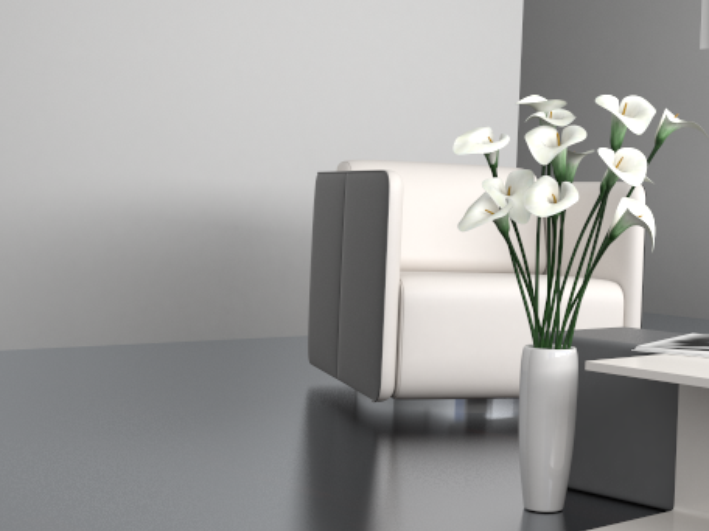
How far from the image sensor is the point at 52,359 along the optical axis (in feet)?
15.6

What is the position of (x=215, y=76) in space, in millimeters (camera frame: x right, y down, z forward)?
(-539, -742, 5423)

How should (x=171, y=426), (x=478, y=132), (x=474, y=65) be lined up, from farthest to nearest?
(x=474, y=65), (x=171, y=426), (x=478, y=132)

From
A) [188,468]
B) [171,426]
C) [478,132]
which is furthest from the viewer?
[171,426]

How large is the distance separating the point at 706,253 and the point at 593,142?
3.48 ft

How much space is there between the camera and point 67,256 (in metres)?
5.09

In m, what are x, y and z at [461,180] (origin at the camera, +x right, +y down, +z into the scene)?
(0.34, -0.27, 4.30)

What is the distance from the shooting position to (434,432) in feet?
11.4

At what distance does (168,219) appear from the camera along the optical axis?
5342mm

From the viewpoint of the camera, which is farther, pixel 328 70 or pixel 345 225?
pixel 328 70

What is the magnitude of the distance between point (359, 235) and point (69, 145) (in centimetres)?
166

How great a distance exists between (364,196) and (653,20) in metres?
4.32

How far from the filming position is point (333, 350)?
4086mm

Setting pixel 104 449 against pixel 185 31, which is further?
pixel 185 31

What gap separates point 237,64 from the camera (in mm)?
5482

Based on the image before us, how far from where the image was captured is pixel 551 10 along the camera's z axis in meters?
8.21

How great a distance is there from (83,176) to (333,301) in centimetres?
143

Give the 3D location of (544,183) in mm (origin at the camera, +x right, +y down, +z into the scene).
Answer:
(330, -141, 2352)

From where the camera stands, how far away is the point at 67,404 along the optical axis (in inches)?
149

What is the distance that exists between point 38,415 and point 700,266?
4610 mm

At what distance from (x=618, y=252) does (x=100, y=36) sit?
7.40ft

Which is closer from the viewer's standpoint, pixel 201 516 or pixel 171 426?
pixel 201 516

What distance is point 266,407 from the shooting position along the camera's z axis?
12.5 feet
